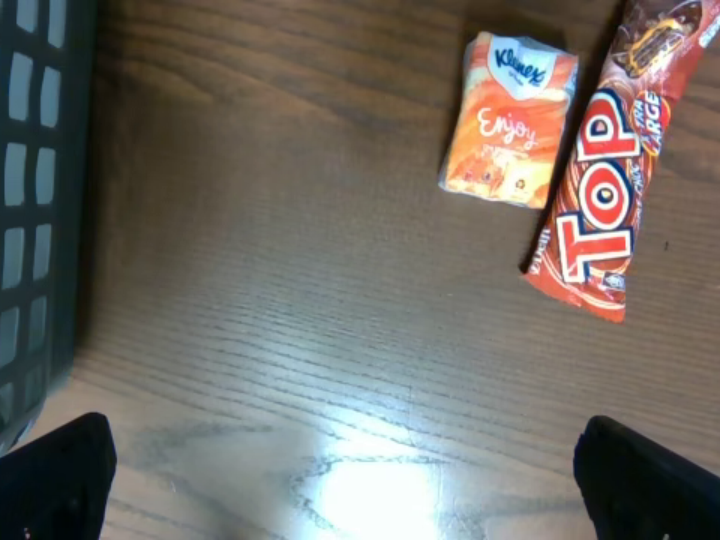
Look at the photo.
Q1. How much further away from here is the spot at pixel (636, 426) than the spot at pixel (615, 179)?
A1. That's about 42 mm.

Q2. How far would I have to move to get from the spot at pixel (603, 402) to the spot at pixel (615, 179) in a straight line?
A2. Around 126 mm, point to point.

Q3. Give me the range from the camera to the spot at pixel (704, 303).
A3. 269 mm, roughly.

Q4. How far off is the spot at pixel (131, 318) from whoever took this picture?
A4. 285 mm or so.

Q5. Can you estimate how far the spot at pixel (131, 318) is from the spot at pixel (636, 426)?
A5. Estimated: 299 mm.

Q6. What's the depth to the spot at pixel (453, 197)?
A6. It's about 267 mm away.

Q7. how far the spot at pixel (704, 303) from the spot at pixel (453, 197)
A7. I'd say 147 mm.

